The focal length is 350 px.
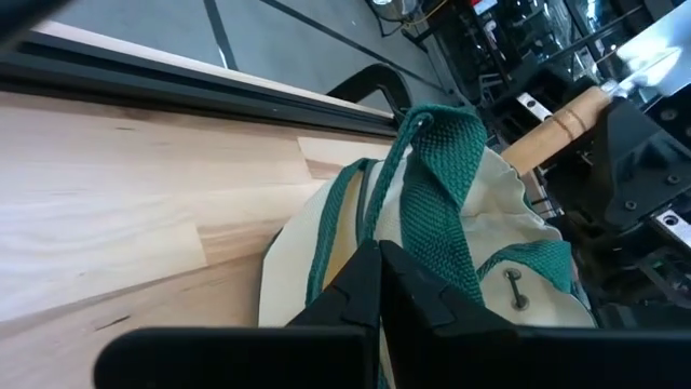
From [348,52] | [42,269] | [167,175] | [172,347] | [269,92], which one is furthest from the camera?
[348,52]

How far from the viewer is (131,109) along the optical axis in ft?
0.661

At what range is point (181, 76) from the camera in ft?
0.720

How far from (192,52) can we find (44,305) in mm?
1538

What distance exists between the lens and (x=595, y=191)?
207 millimetres

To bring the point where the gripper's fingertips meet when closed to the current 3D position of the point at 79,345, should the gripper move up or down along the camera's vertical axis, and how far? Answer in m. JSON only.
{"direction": "down", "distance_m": 0.042}

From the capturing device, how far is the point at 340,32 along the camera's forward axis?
2.694 m

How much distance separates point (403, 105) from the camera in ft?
1.489

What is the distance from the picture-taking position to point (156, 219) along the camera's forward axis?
0.189m

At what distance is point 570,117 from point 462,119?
0.306 ft

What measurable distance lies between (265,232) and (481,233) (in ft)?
0.488

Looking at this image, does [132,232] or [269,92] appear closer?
[132,232]

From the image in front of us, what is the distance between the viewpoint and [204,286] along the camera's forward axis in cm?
19.7

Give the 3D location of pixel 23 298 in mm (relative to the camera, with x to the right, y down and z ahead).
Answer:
(-127, 40, 136)

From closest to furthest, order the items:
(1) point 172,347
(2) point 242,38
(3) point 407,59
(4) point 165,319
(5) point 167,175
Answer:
1. (1) point 172,347
2. (4) point 165,319
3. (5) point 167,175
4. (2) point 242,38
5. (3) point 407,59

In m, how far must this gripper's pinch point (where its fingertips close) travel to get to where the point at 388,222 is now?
0.026

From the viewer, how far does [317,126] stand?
1.140ft

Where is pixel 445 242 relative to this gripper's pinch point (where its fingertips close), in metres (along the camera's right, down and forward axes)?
(0.026, -0.002, 0.021)

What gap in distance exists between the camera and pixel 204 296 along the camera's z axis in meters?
0.195

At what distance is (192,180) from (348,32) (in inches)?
114.54

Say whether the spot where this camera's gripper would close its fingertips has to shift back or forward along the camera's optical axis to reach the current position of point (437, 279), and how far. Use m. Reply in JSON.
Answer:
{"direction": "back", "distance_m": 0.033}

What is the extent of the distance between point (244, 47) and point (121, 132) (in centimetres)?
171.0

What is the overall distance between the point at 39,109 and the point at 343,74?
244.0 cm

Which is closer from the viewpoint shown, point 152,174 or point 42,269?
point 42,269

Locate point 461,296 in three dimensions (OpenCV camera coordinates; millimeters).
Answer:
(22, 19, 68)

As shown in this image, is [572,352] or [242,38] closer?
[572,352]

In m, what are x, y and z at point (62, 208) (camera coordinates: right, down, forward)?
(-0.129, 0.005, 0.157)
